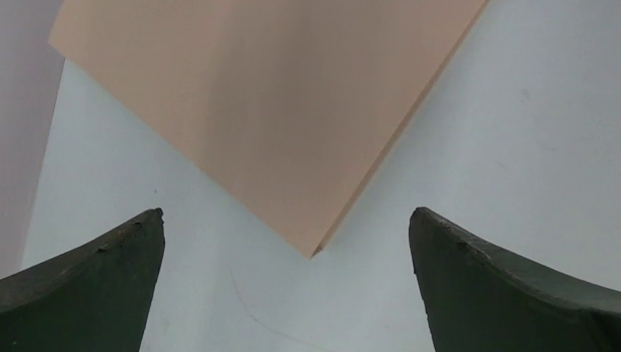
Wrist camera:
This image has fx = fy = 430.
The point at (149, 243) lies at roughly 131 mm from the camera.
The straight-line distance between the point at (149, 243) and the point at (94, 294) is 37 mm.
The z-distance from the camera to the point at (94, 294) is 95 mm.
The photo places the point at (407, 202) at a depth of 267 mm.
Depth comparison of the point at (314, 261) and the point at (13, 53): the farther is the point at (13, 53).
